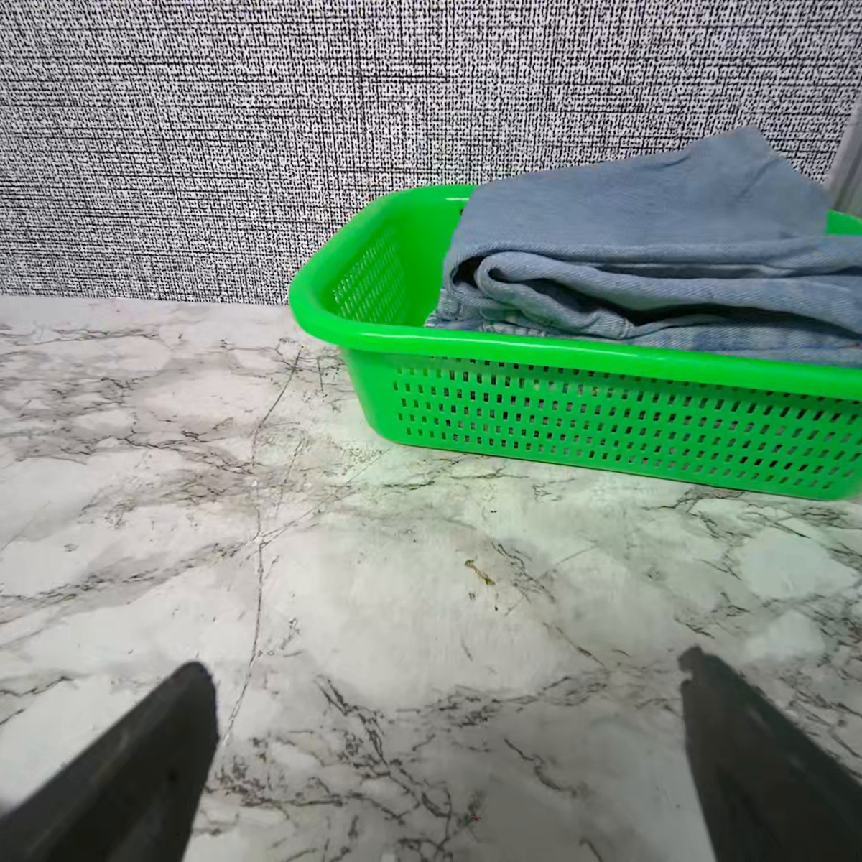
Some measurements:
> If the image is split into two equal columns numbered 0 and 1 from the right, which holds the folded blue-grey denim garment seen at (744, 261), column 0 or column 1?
Column 0.
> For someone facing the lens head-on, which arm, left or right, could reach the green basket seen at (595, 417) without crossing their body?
Left.
